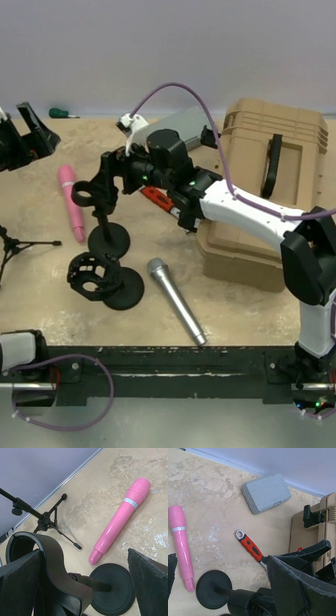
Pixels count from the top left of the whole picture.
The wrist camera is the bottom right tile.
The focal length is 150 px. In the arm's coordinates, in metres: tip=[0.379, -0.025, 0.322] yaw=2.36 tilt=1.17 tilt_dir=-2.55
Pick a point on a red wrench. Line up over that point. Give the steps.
Red wrench: pixel (250, 545)
Going straight down, the gripper lands at: (180, 569)
Offset right in the image ≈ 0.220 m
Offset up in the image ≈ 0.083 m
Image right, in the arm's axes = (cos(yaw), sin(yaw)) = (cos(2.36), sin(2.36)) = (-0.710, 0.704)
Image up, in the arm's axes = (-sin(yaw), cos(yaw)) = (-0.704, -0.710)
Move = offset right × image right + offset up × image up = 0.220 × (-0.710, 0.704) + 0.083 × (-0.704, -0.710) = (-0.215, 0.096) m
New position = tip + move = (0.379, -0.025) + (-0.215, 0.096) = (0.164, 0.071) m
Distance to move = √((-0.215)² + 0.096²) = 0.235 m
Already lined up (within 0.02 m)? 0.235 ≥ 0.02, so no
